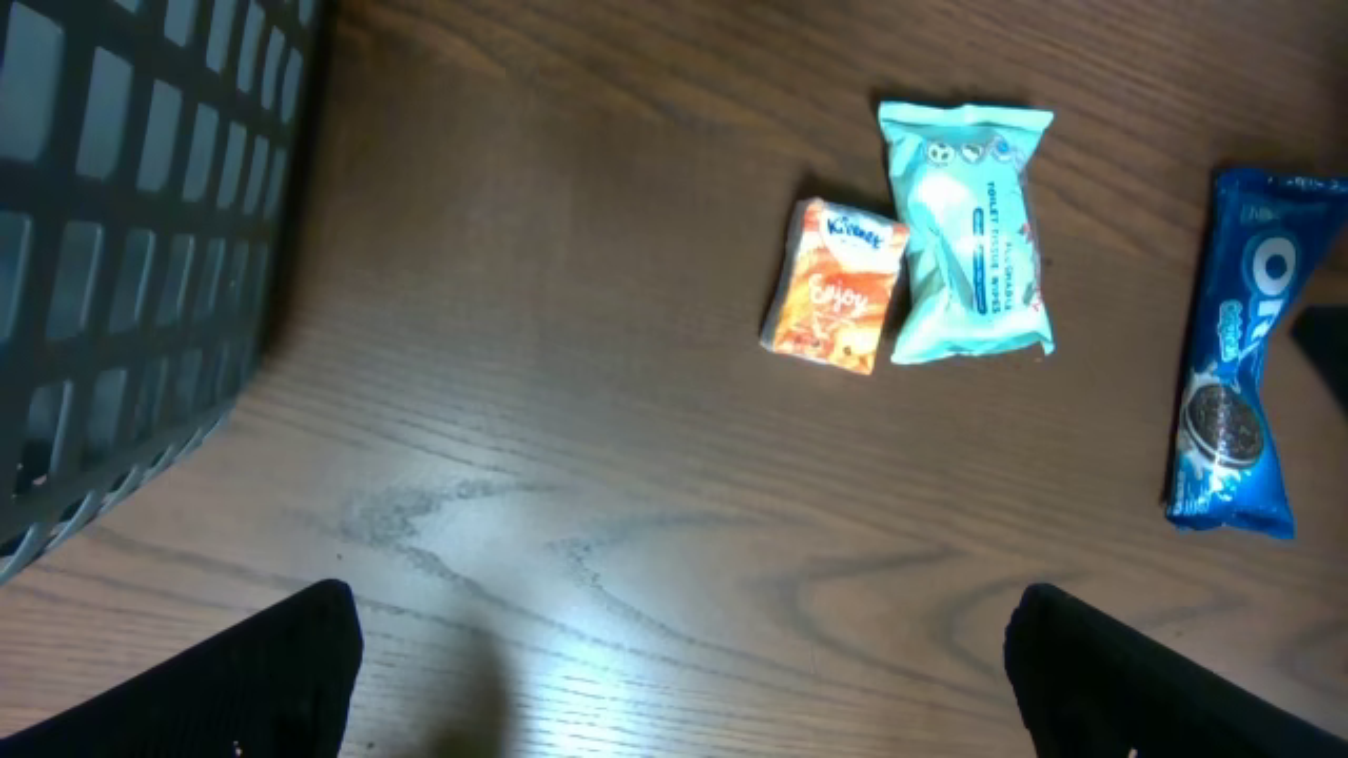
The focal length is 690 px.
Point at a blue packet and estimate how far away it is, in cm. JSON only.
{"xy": [1279, 213], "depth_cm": 36.0}
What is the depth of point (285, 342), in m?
0.307
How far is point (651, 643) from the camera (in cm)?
35.3
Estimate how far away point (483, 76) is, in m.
0.306
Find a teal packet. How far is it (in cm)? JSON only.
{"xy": [961, 148], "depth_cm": 31.0}
